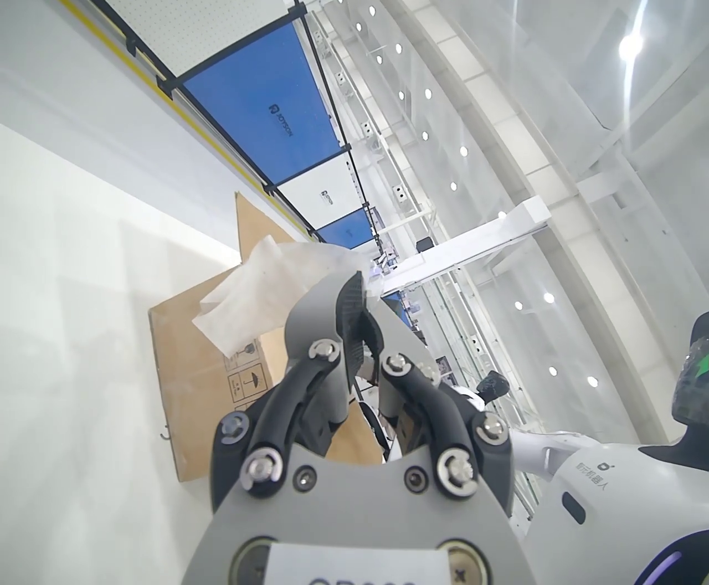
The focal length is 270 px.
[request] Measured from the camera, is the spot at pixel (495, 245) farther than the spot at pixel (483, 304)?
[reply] No
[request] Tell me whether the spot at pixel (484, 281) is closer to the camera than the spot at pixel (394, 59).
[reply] No
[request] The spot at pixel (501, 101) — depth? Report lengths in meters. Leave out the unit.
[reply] 4.27
